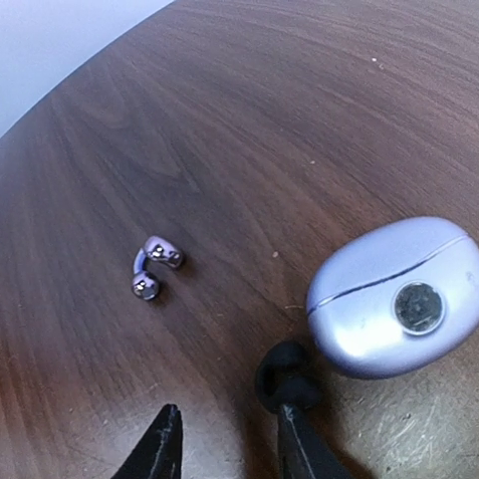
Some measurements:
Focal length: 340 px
**To spot the charging case at pixel (403, 293) near the beginning of an edge-to-edge sweep of the photo, should the sweep begin at the left or right edge?**
Right

**Suppose the charging case at pixel (403, 293) gets nudged to the left in the picture; would it end up more centred?**
Yes

